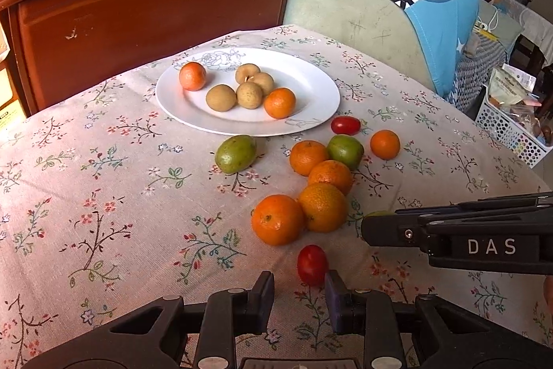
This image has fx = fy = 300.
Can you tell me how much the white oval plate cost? I can't tell from a photo.
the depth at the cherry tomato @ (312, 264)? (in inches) 6.9
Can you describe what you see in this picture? A table with a floral cloth holds a white oval plate of small round fruits, with more orange, green and red fruits scattered in front of it and black gripper parts in the foreground.
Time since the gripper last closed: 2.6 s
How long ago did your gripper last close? 2.6 seconds ago
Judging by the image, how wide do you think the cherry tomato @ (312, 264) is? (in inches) 0.8
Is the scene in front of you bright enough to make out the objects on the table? Yes, it's well lit.
